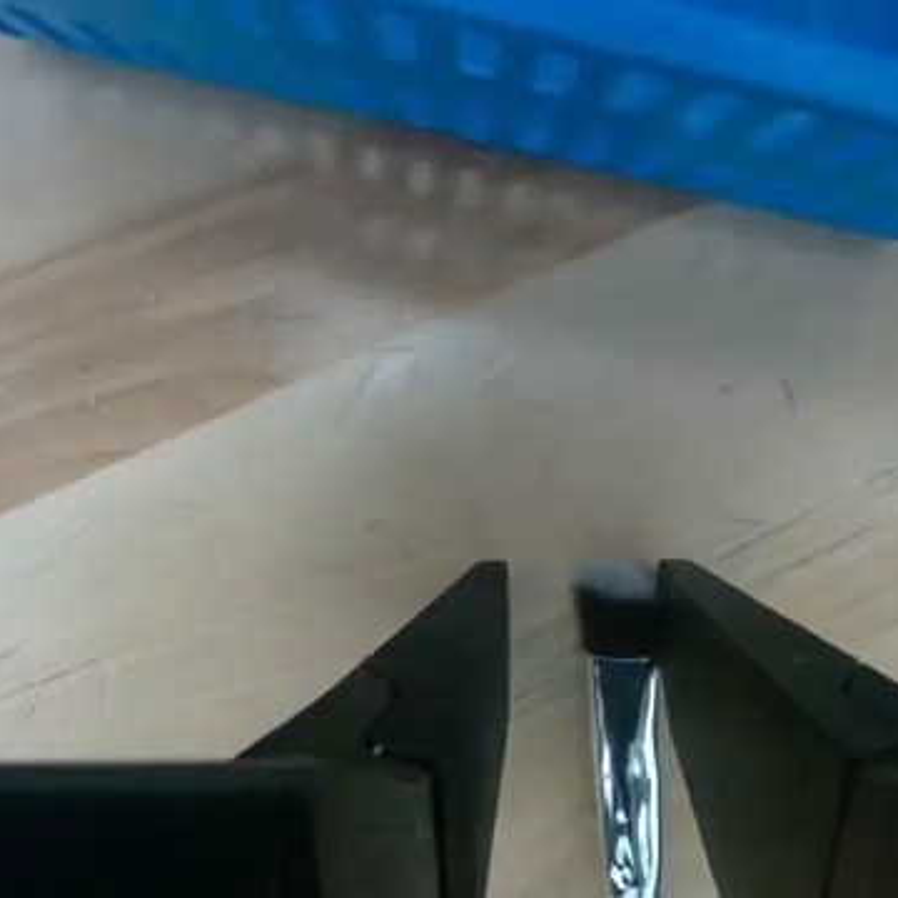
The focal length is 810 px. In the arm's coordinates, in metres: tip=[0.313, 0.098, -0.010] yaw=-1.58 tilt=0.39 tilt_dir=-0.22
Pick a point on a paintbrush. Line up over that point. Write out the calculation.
Paintbrush: pixel (619, 724)
Where the gripper would land: (591, 595)
Gap right in the picture: about 0.004 m
Gap up in the picture: about -0.018 m
Picture right, in the arm's axes = (cos(yaw), sin(yaw)) = (cos(-1.58), sin(-1.58)) = (-0.009, -1.000)
Picture up, in the arm's axes = (-sin(yaw), cos(yaw)) = (1.000, -0.009)
Move = gap right * picture right + gap up * picture up = 0.004 * (-0.009, -1.000) + (-0.018) * (1.000, -0.009) = (-0.018, -0.004) m
Goal = tip + move = (0.313, 0.098) + (-0.018, -0.004) = (0.295, 0.094) m
Distance to move = sqrt((-0.018)^2 + (-0.004)^2) = 0.018 m
Lined up before moving (within 0.02 m)? 0.018 < 0.02, so yes
